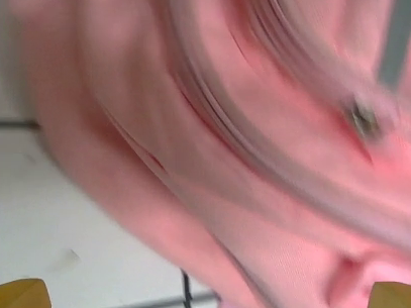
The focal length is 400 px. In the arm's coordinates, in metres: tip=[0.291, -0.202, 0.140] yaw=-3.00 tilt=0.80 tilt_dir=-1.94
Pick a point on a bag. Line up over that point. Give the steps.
Bag: pixel (286, 61)
Where the gripper would land: (95, 268)
Gap right in the image ≈ 0.036 m
Gap up in the image ≈ 0.075 m
Image right, in the arm's axes = (cos(yaw), sin(yaw)) = (cos(-3.00), sin(-3.00)) = (-0.990, -0.141)
Image up, in the arm's axes = (-sin(yaw), cos(yaw)) = (0.141, -0.990)
Move = gap right × image right + gap up × image up = 0.036 × (-0.990, -0.141) + 0.075 × (0.141, -0.990) = (-0.025, -0.079) m
Goal = tip + move = (0.291, -0.202) + (-0.025, -0.079) = (0.266, -0.281) m
Distance to move = √((-0.025)² + (-0.079)²) = 0.083 m
Lined up already (within 0.02 m)? 0.083 ≥ 0.02, so no
